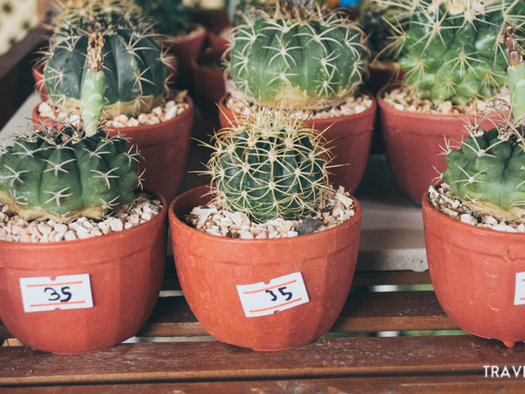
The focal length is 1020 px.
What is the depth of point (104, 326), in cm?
34.1
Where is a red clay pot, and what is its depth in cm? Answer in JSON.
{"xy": [496, 267], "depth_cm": 33.2}
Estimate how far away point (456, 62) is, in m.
0.399
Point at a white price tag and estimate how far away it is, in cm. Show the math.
Location: (272, 295)
Endpoints: (240, 302), (304, 288)
Size in the image = sqrt((304 - 240)^2 + (302 - 288)^2) = 66 px
Real size ≈ 2.2 cm
Depth = focal length * real size / size in the image = 1020 * 2.2 / 66 = 34.0 cm
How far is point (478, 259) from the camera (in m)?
0.334
